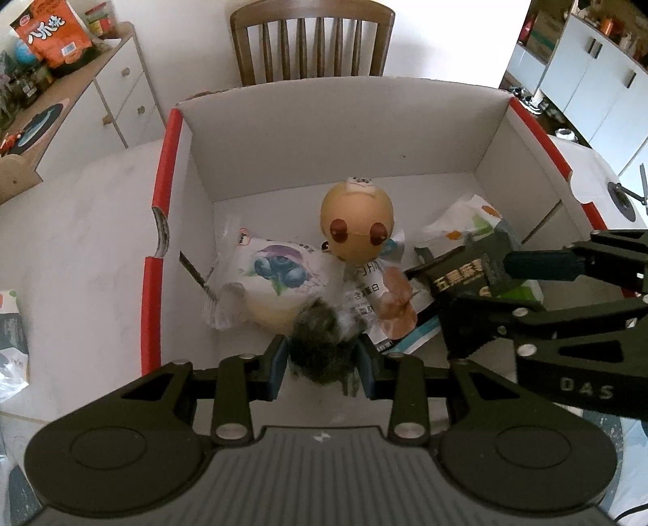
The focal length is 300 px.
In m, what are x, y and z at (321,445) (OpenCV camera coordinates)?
(0.000, 0.036, 0.055)

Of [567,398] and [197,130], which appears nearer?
[567,398]

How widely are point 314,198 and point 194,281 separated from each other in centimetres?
13.5

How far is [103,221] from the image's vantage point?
0.253 m

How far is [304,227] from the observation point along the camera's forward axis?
250mm

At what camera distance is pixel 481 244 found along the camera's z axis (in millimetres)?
182

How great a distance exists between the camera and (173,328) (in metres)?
0.124

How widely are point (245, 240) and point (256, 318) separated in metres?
0.050

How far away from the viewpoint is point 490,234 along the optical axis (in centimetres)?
18.6

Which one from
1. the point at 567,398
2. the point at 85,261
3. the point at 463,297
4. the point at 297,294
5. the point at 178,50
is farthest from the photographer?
the point at 178,50

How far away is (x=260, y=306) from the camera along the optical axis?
177mm

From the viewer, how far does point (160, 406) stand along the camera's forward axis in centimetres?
6.3

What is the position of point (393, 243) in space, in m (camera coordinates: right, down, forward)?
(0.054, -0.020, 0.225)

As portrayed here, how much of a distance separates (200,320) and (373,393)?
0.116 meters

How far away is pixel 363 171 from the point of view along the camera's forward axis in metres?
0.265

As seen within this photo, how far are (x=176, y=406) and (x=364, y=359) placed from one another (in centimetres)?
7.3

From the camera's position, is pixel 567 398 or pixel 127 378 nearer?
pixel 567 398

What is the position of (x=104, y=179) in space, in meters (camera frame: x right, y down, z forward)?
(-0.256, -0.107, 0.279)

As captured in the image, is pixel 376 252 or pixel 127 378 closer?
pixel 376 252

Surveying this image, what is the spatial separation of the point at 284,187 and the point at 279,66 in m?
0.747

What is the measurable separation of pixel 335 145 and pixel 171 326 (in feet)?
0.599

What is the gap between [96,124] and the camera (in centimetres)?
44.3

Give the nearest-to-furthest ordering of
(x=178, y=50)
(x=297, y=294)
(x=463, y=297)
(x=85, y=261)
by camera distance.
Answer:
(x=463, y=297) < (x=297, y=294) < (x=85, y=261) < (x=178, y=50)
